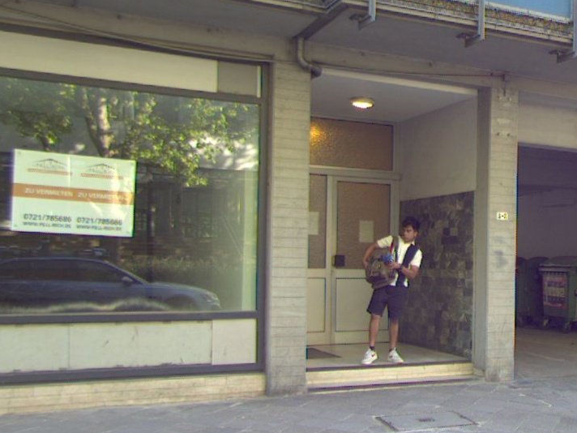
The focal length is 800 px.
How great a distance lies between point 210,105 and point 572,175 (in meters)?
9.24

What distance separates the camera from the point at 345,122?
37.5ft

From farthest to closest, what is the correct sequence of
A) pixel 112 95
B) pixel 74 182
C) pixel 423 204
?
pixel 423 204, pixel 112 95, pixel 74 182

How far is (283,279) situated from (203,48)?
7.59 ft

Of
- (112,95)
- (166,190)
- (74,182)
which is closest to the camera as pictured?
(74,182)

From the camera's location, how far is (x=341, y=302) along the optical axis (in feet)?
36.9

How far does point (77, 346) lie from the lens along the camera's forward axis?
7997mm

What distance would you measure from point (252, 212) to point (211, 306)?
2.22m

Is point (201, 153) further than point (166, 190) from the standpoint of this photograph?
No

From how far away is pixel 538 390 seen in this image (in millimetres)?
8373

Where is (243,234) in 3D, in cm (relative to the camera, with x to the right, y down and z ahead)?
(-45, 19, 908)

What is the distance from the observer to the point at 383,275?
9.04 meters

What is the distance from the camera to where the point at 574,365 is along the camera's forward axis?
9.57 meters

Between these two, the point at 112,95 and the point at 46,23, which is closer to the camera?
the point at 46,23

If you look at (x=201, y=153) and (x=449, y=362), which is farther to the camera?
(x=201, y=153)

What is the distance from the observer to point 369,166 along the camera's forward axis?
1140 cm

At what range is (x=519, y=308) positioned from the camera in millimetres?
15937

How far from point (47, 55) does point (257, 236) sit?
8.01 ft

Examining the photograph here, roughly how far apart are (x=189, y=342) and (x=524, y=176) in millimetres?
9149

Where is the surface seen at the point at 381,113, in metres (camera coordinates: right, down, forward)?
(1.32, -1.41, 11.47)

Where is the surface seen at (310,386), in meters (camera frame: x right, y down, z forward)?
(0.24, 1.72, 8.52)

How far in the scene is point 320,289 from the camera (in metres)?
11.2

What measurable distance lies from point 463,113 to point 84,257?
14.1 m
